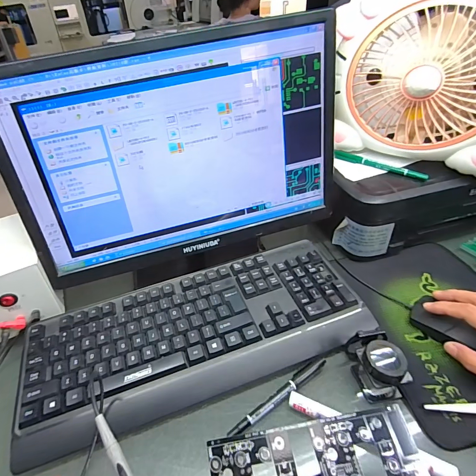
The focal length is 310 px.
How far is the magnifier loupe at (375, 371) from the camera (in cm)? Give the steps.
Opposite edges: (369, 331), (389, 399)
Physical span parallel to the image plane: about 7.8 cm
Apparent span = sqrt((389 - 369)^2 + (399 - 331)^2) = 71 px
Depth = focal length * physical span / apparent span = 310 * 7.8 / 71 = 34.1 cm
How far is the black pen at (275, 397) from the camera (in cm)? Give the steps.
Opposite edges: (233, 436), (323, 358)
Physical span parallel to the image plane: about 13.2 cm
Apparent span = sqrt((323 - 233)^2 + (436 - 358)^2) = 119 px
Depth = focal length * physical span / apparent span = 310 * 13.2 / 119 = 34.4 cm
